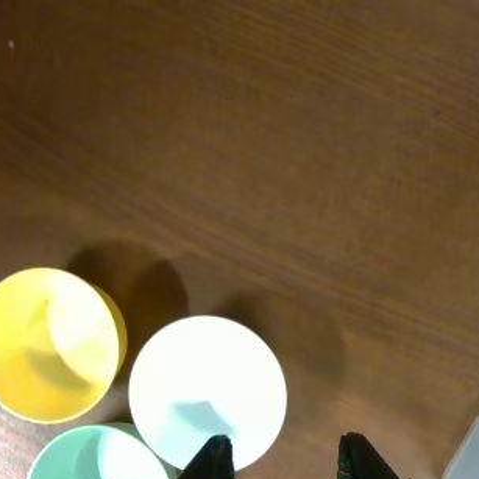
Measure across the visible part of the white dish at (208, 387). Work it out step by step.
True span ≈ 12.1 cm
Opposite edges: (130, 393), (286, 393)
Apparent span = 286 − 130 = 156 px
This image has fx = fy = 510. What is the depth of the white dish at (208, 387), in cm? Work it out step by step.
Distance = focal length × true span ÷ apparent span = 510 × 12.1 ÷ 156 = 39.6 cm
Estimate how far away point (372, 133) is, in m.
0.408
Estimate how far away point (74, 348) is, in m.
0.435
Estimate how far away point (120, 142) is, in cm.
42.6
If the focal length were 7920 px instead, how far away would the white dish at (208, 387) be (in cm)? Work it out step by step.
Distance = focal length × true span ÷ apparent span = 7920 × 12.1 ÷ 156 = 614.3 cm
